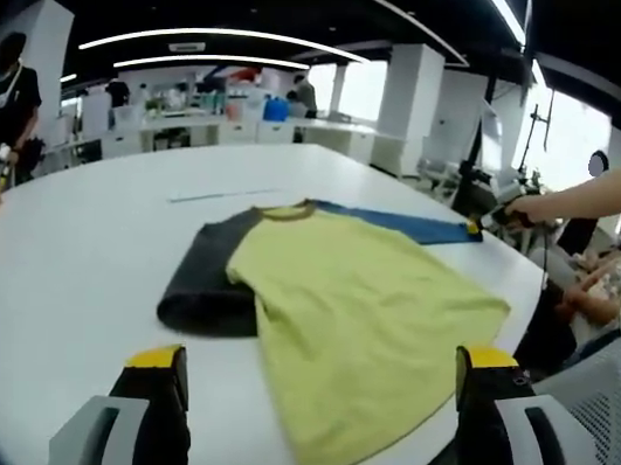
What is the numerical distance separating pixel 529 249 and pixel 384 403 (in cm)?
200.0

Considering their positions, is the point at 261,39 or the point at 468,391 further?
the point at 261,39

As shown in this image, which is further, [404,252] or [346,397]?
[404,252]

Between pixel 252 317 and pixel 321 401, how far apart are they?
0.116 metres

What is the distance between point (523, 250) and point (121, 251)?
2244 mm

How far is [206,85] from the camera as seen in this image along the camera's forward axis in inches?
194.62

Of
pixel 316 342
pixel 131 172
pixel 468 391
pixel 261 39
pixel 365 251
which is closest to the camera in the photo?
pixel 468 391

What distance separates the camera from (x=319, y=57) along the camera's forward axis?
516.0 centimetres

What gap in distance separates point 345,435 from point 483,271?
0.398 metres

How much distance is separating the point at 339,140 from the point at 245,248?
289.6 centimetres

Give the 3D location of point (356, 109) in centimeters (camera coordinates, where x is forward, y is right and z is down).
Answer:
(492.8, 97.4, -272.9)

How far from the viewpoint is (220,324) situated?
0.784 feet

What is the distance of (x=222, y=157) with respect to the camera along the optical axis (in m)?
0.837

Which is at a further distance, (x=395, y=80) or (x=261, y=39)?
(x=261, y=39)

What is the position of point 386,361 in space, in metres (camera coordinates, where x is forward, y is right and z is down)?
(0.219, 0.077, 0.131)

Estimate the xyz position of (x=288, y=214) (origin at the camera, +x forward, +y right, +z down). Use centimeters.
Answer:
(47.4, -4.3, -3.5)

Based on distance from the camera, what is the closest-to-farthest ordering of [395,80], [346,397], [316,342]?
1. [346,397]
2. [316,342]
3. [395,80]

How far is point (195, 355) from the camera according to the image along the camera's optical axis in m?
0.205

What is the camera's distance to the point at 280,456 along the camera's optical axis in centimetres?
13.1

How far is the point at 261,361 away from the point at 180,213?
1.143 ft

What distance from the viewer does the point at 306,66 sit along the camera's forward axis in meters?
5.416

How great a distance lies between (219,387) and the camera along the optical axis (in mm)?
180

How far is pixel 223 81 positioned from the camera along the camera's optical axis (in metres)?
5.055
